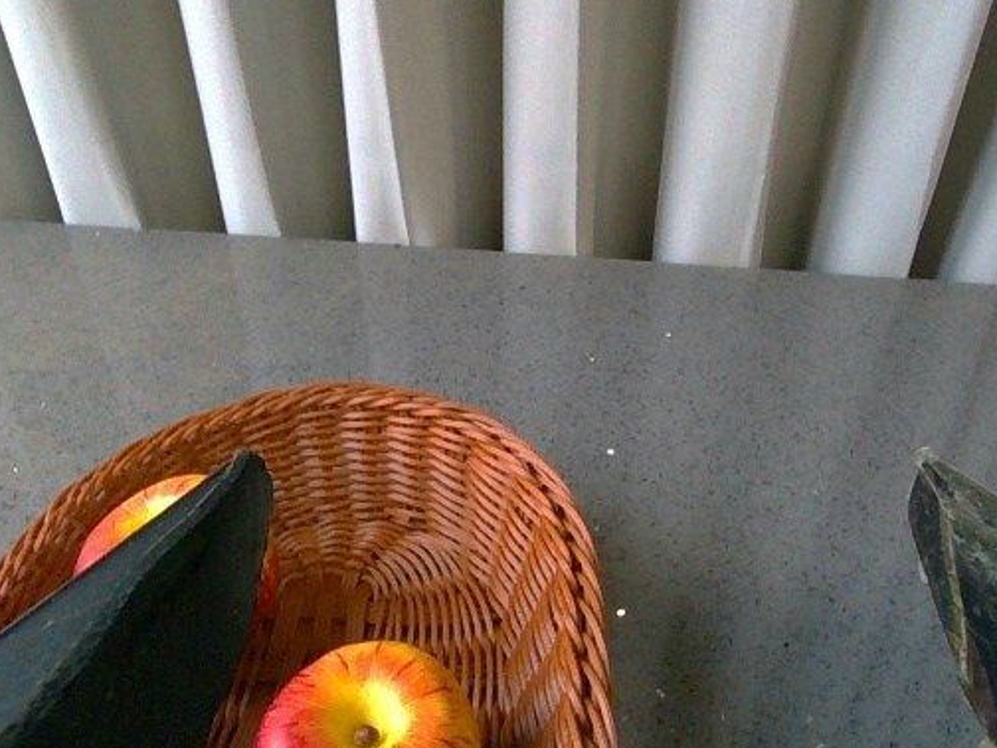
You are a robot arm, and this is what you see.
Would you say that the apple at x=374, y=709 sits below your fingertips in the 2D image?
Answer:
Yes.
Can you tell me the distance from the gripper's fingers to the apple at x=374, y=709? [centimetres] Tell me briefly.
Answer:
The apple at x=374, y=709 lies roughly 18.5 centimetres from the fingertips.
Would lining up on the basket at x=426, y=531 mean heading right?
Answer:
No
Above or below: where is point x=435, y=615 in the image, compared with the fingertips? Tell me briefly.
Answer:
Point x=435, y=615 appears below the fingertips in the image.
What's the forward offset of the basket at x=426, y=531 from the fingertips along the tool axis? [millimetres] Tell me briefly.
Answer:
Looking down the gripper's axis, the fingertips are behind the basket at x=426, y=531 by 208 millimetres.
